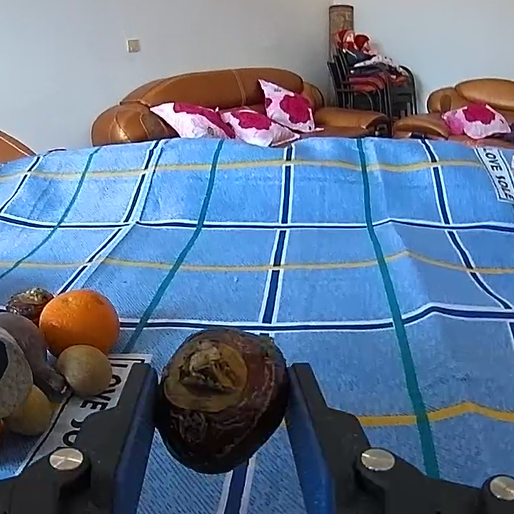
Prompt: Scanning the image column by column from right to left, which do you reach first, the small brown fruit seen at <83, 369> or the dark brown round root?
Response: The dark brown round root.

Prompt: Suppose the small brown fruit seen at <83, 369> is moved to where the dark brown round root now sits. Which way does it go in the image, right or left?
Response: Right.

